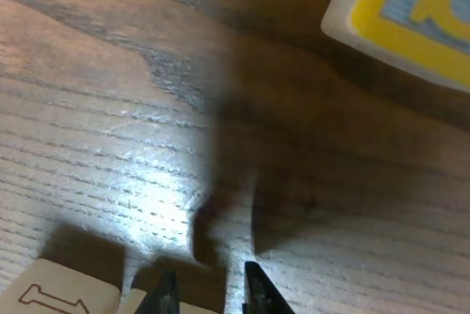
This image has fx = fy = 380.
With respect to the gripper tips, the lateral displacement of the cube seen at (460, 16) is 3.8 cm right.
